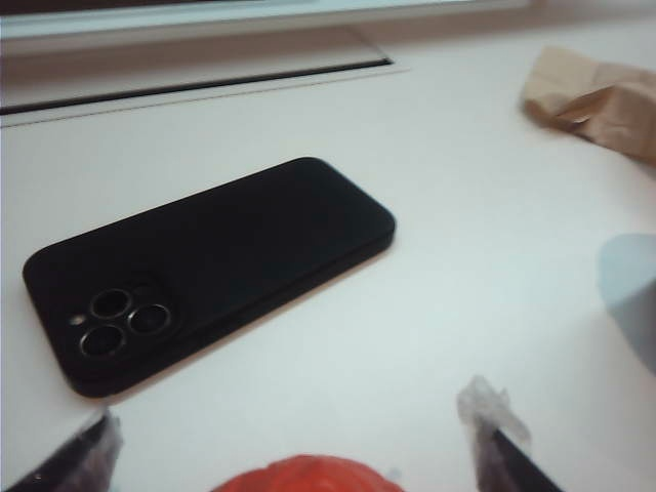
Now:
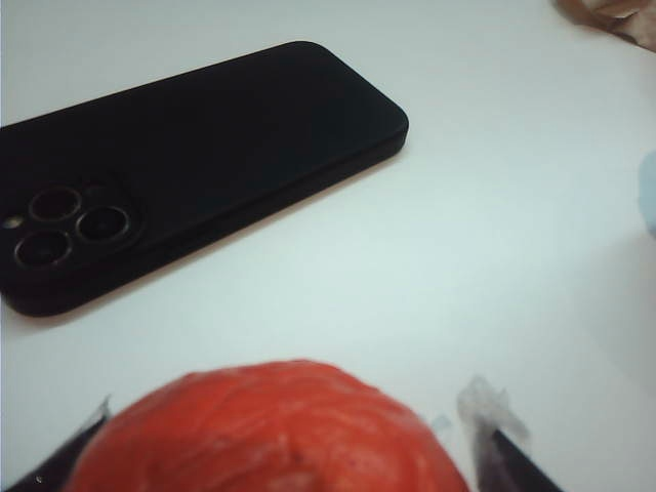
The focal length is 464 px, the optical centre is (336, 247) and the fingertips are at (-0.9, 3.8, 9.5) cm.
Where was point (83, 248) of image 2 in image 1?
[134, 340]
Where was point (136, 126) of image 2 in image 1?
[173, 236]
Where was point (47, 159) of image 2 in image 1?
[103, 266]
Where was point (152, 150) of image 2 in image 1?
[186, 255]
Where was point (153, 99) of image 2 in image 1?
[185, 213]
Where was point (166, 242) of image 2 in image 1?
[200, 332]
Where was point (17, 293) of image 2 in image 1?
[83, 379]
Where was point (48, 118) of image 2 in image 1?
[99, 232]
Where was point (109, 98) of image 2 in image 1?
[149, 213]
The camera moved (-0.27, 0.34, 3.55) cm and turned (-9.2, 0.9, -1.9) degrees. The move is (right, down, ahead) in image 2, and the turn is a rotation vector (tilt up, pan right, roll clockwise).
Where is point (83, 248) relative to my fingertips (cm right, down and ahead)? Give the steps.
Match in image 1: (134, 340)
Lens distortion: small
Corrected for the turn = (134, 340) rotated by (9.2, -0.9, 1.9) degrees = (127, 258)
Disparity in x = 127 − 83 = 44 px
Pixels from centre = 127 − 336 = -209 px
Depth = (focal length × move right − pixels from centre × move ahead) / disparity = (464 × (-0.27) − (-209) × 3.55) / 44 = (-125.28 − (-741.95)) / 44 = 616.67 / 44 = 14.0 cm
Right of the camera = (x − centre x) × depth / focal length = (83 − 336) × 14.0 / 464 = -7.6 cm
Down from the camera = (y − centre y) × depth / focal length = (248 − 247) × 14.0 / 464 = 0.0 cm
Offset = (right, down, depth) − fingertips = (-7.6, 0.0, 14.0) − (-0.9, 3.8, 9.5) = (-6.7, -3.8, 4.5) cm
Between the fingers? no
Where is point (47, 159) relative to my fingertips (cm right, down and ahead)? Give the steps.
Match in image 1: (103, 266)
Lens distortion: small
Corrected for the turn = (103, 266) rotated by (9.2, -0.9, 1.9) degrees = (93, 183)
Disparity in x = 93 − 47 = 46 px
Pixels from centre = 93 − 336 = -243 px
Depth = (focal length × move right − pixels from centre × move ahead) / disparity = (464 × (-0.27) − (-243) × 3.55) / 46 = (-125.28 − (-862.65)) / 46 = 737.37 / 46 = 16.0 cm
Right of the camera = (x − centre x) × depth / focal length = (47 − 336) × 16.0 / 464 = -10.0 cm
Down from the camera = (y − centre y) × depth / focal length = (159 − 247) × 16.0 / 464 = -3.0 cm
Offset = (right, down, depth) − fingertips = (-10.0, -3.0, 16.0) − (-0.9, 3.8, 9.5) = (-9.1, -6.8, 6.5) cm
Between the fingers? no
